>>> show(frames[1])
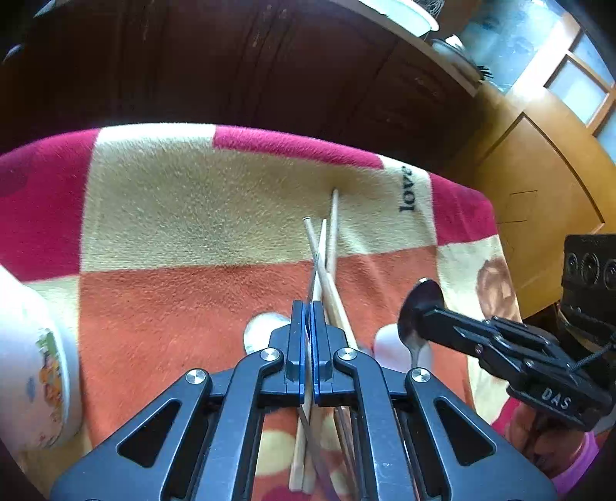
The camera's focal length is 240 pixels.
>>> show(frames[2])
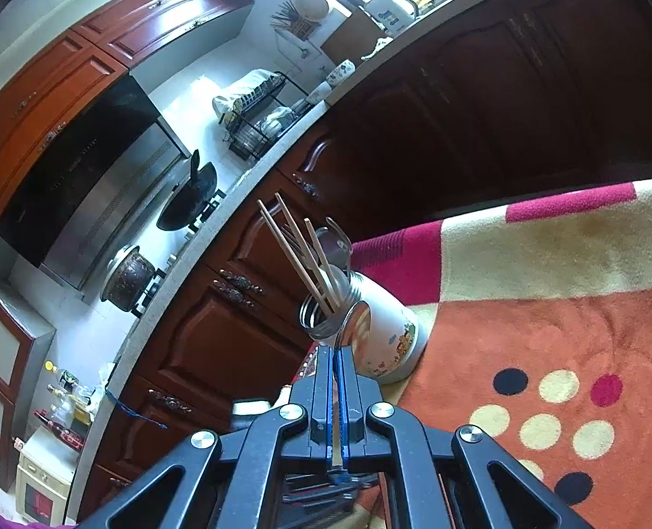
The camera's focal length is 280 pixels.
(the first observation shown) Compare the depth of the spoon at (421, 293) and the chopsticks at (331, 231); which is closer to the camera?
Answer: The spoon.
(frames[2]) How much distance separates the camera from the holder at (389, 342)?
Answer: About 0.285 m.
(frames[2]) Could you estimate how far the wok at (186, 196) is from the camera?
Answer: About 0.893 m.
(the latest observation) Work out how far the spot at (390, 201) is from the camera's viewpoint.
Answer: About 1.192 m.
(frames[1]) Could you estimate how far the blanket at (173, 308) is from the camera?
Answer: About 0.129 m.
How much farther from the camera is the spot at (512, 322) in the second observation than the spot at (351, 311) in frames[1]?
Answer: 0.060 m.
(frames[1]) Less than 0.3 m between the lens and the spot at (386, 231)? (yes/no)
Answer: Yes.
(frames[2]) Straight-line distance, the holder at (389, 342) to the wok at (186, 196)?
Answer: About 0.884 m.
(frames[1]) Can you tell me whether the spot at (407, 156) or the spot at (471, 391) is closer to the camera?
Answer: The spot at (471, 391).
